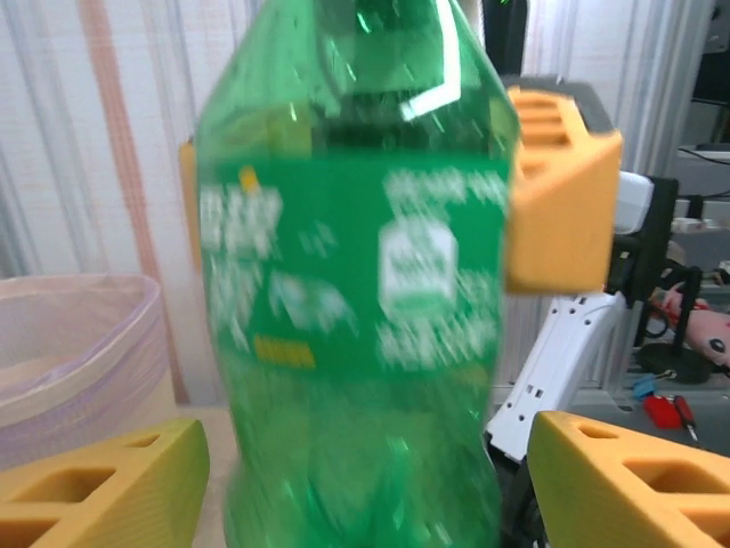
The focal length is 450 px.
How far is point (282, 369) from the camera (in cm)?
7.0
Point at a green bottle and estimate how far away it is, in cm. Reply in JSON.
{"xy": [356, 137], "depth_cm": 6.4}
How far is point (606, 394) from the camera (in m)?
0.739
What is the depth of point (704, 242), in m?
1.060
